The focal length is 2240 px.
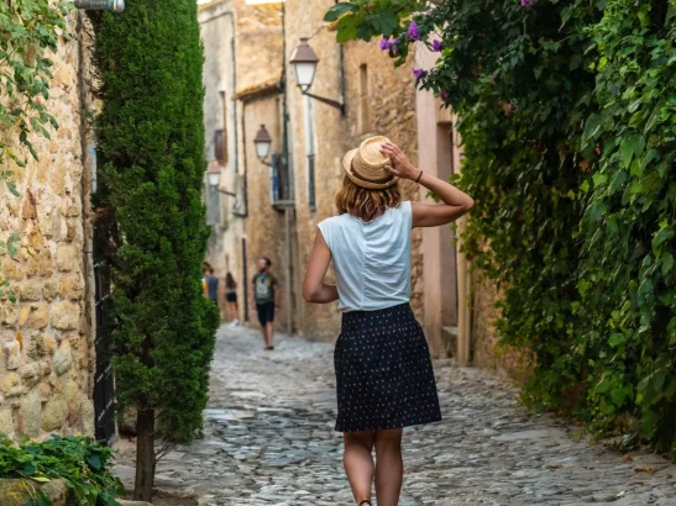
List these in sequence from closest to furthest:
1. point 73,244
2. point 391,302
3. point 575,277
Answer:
1. point 391,302
2. point 73,244
3. point 575,277

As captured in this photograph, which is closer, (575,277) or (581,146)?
(581,146)

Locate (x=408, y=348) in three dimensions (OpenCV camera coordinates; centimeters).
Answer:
(26, 35, 829)

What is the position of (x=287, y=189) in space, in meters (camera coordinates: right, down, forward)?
(-1.05, -1.32, 46.44)

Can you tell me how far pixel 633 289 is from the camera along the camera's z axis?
422 inches

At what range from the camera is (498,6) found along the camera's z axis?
46.5ft

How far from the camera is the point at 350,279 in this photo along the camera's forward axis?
8.30 metres

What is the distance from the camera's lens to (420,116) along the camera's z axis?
27.9 metres

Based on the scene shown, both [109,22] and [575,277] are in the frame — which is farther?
[575,277]

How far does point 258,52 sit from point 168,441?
48.0 metres

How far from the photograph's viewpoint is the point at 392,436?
327 inches

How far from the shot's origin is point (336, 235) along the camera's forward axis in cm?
831

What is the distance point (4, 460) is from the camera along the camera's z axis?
837 centimetres

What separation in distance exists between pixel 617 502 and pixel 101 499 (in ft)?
8.88

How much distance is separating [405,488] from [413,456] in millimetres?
2050

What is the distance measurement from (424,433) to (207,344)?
11.4 feet

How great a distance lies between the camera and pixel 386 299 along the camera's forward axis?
829 centimetres

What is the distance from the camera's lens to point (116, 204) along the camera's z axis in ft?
38.9

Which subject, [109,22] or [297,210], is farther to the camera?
[297,210]

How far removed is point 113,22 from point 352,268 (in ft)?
13.0

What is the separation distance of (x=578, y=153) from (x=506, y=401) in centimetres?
485

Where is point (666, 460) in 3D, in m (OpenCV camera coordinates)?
(1.70, 1.08, 11.61)

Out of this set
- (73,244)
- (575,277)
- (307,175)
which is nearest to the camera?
(73,244)
